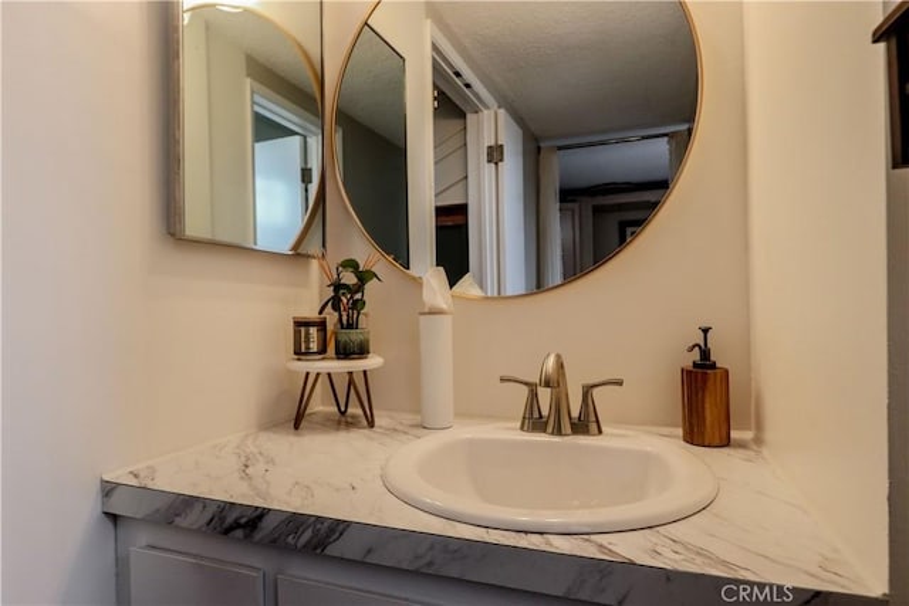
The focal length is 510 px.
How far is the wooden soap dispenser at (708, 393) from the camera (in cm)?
86.3
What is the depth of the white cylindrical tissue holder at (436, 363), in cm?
101.9
